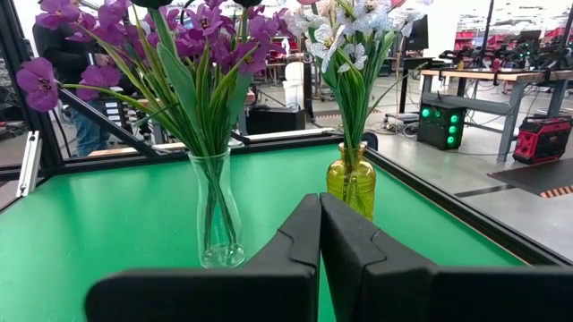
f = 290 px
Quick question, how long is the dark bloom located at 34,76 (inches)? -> 1.4 in
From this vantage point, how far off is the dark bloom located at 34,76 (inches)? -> 8.1 in
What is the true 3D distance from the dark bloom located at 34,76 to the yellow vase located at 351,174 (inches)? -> 12.8 in
